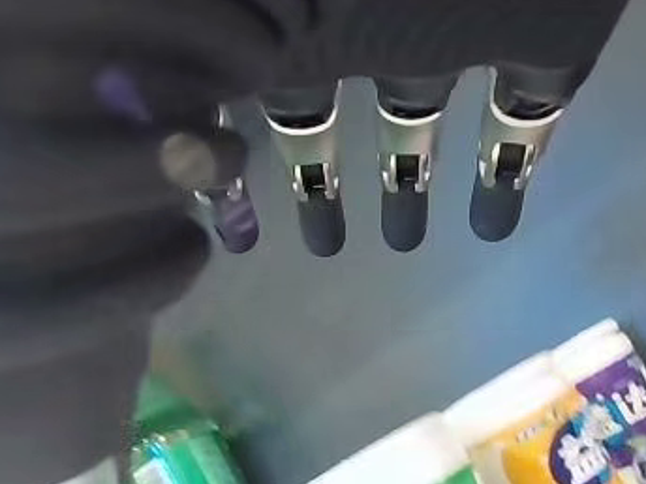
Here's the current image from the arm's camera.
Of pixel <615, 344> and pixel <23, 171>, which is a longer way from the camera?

That's pixel <615, 344>.

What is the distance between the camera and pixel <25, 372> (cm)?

I'd estimate 6.6 centimeters.

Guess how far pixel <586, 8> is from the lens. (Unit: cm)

Its depth is about 7.3 centimeters.

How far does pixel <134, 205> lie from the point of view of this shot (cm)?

Estimated at 6.6 centimeters.

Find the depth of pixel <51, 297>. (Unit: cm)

Approximately 6.4 centimeters.

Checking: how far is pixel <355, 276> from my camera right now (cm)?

Estimated at 41.3 centimeters.

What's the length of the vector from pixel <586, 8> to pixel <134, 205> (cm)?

About 5.7 centimeters, straight-line.

